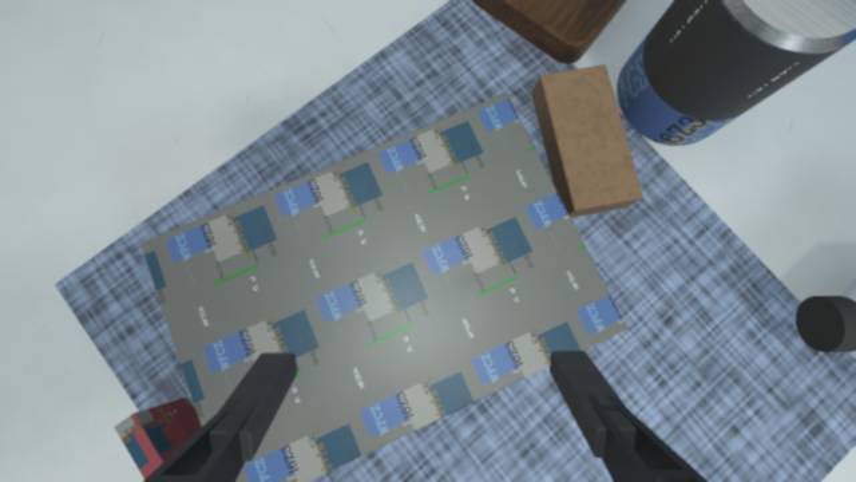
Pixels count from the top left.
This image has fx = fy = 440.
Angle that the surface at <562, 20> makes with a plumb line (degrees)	90
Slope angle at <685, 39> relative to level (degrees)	90
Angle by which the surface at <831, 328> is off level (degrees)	90
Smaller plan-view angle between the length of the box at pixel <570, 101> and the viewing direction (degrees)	15
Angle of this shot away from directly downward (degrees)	11
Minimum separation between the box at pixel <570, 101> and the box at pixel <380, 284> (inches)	0.6
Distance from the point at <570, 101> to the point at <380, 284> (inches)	6.4
